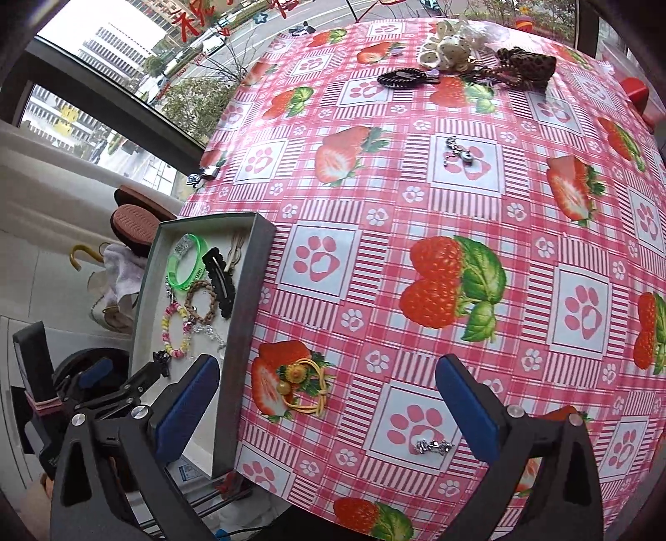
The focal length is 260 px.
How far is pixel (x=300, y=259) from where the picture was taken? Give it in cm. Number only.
25.0
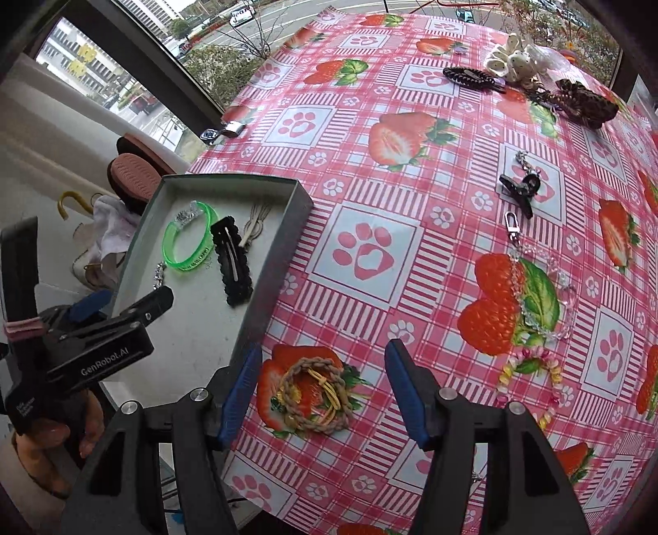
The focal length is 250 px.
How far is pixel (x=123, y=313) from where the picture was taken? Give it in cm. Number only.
12.8
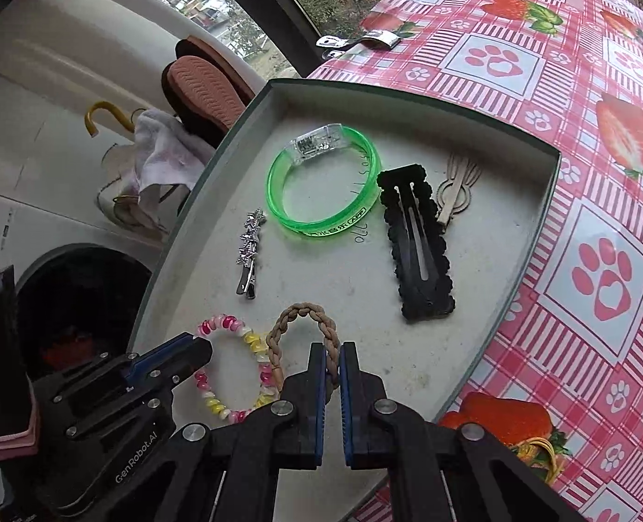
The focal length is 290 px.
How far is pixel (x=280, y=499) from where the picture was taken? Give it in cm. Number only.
14.6
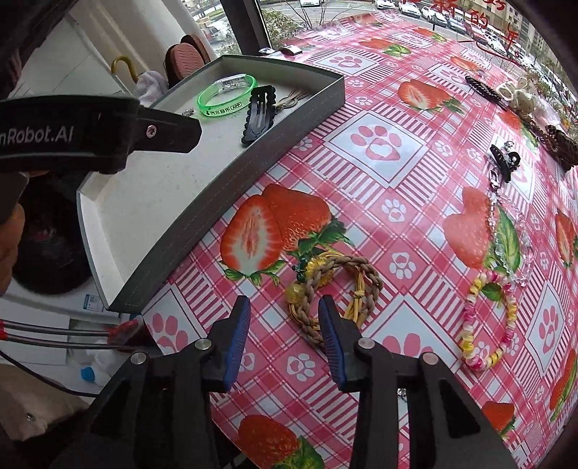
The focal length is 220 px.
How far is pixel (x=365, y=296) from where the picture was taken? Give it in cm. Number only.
13.3
